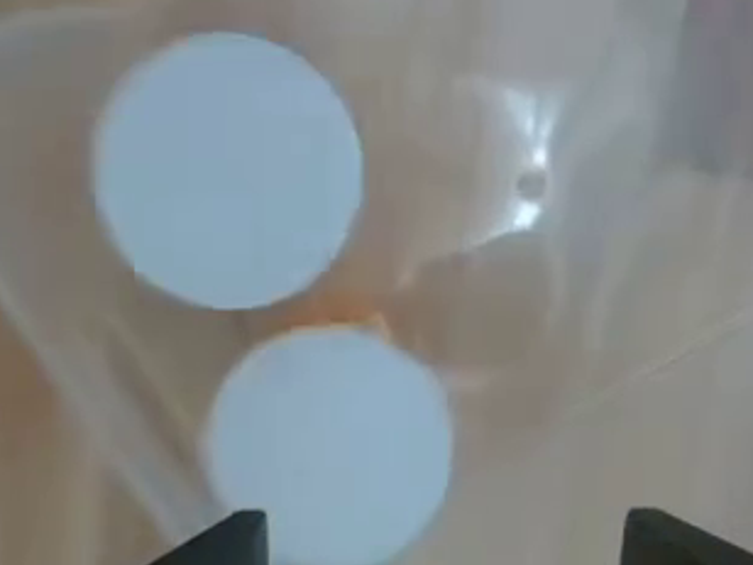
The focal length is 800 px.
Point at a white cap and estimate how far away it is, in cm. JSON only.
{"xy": [226, 140], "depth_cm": 13.2}
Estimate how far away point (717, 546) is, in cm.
9.1
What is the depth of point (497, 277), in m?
0.209
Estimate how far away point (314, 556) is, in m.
0.149
